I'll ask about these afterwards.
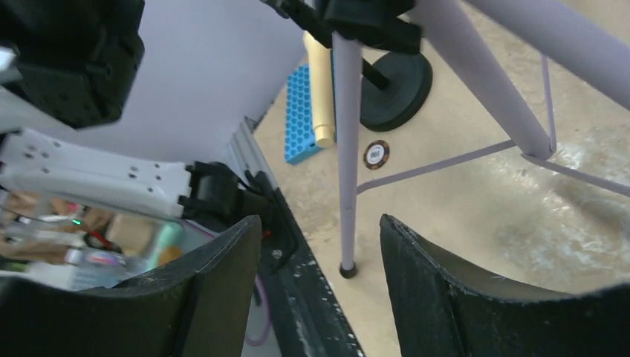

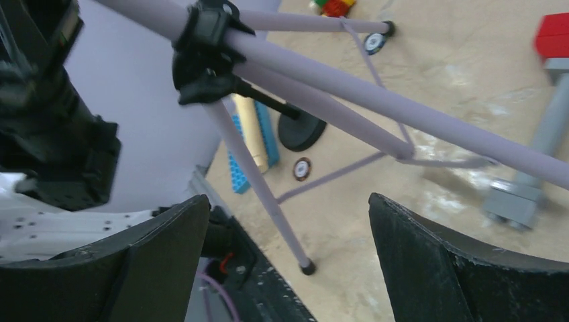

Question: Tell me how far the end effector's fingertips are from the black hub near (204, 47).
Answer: 0.099 m

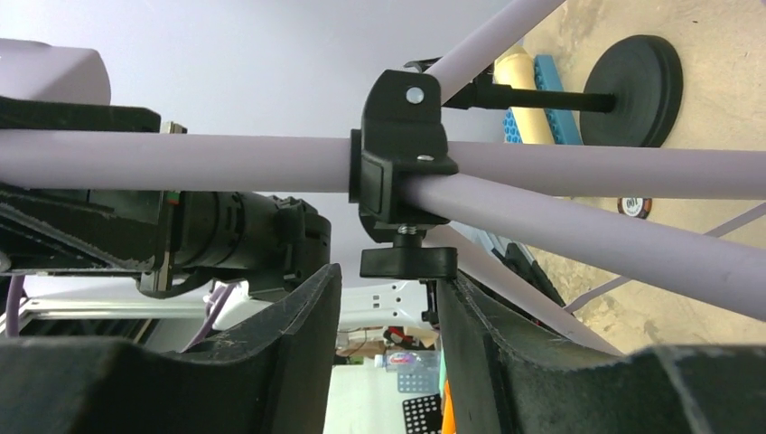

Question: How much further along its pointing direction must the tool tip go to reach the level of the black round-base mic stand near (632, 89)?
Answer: 0.224 m

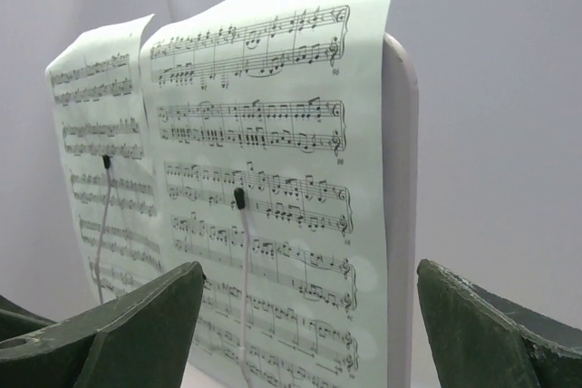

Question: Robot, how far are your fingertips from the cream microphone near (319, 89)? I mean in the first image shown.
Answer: 0.355 m

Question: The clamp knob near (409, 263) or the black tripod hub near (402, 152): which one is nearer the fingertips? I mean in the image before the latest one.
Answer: the clamp knob

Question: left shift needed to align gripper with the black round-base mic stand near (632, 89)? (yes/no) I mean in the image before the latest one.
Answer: no

